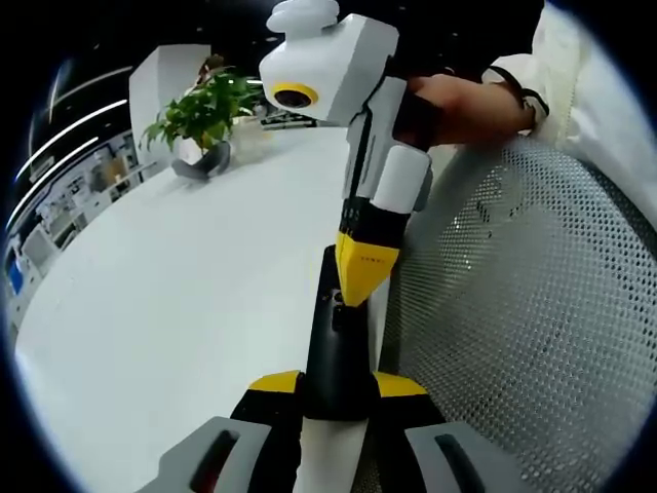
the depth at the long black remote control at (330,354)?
12.3 cm
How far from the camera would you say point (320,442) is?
9.2 cm
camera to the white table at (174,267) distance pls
20.6 cm
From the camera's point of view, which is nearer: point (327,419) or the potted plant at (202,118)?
point (327,419)
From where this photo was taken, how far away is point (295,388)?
8.5 cm
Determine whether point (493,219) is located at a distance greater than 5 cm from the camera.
yes
